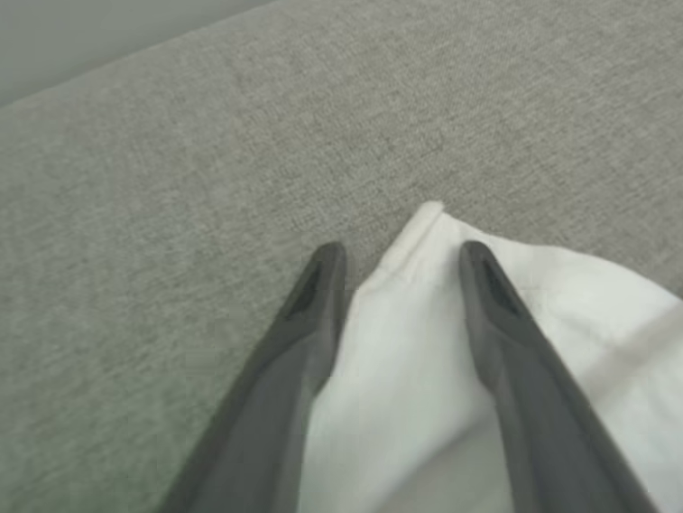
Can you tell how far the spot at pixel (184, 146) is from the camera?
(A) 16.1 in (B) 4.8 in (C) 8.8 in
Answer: (B)
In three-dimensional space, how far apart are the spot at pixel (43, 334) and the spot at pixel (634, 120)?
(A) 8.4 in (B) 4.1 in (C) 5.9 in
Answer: (C)
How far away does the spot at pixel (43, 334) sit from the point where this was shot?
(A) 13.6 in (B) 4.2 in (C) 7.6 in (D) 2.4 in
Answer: (B)
